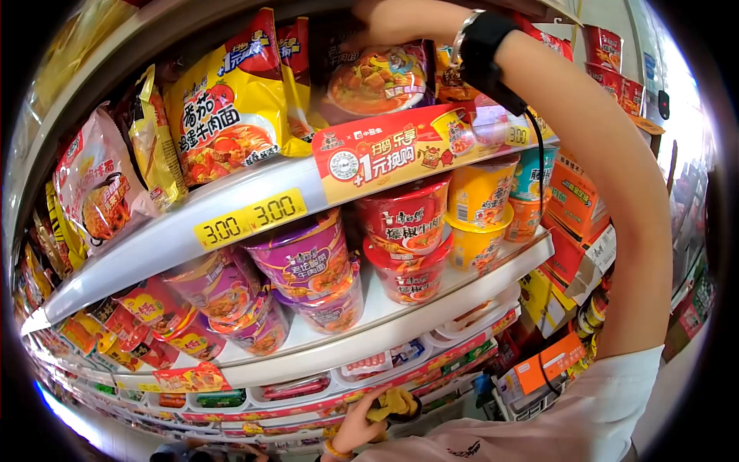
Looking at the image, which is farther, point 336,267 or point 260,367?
point 260,367

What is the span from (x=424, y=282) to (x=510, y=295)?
0.345m

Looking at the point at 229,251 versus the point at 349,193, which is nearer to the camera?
the point at 349,193

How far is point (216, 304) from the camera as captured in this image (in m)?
0.242

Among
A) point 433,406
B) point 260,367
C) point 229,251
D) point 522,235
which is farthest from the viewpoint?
point 433,406

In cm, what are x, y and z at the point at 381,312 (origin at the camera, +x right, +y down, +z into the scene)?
(2.9, 14.2, 36.8)

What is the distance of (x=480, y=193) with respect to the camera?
0.959 feet

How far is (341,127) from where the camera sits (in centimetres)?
17.8

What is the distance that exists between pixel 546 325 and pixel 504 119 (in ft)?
2.939

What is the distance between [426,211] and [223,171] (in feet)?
0.700

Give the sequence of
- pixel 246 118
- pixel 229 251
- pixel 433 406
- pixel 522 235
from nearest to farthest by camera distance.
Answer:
pixel 246 118
pixel 229 251
pixel 522 235
pixel 433 406

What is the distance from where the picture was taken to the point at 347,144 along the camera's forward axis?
18.1 cm

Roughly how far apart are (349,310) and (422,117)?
0.889 ft

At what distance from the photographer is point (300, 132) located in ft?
0.687

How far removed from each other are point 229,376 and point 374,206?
1.268 ft

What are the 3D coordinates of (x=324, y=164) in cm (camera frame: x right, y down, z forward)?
(-3.1, -4.8, 18.0)

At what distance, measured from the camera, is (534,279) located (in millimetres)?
757

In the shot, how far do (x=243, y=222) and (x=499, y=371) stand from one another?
1488 mm

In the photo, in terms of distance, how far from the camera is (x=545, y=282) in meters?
0.684

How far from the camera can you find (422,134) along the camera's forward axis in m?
0.192

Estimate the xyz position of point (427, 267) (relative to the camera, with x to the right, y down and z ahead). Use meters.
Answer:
(0.084, 0.054, 0.296)

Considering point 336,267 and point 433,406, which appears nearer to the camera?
point 336,267

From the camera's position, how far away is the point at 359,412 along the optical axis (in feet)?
0.942
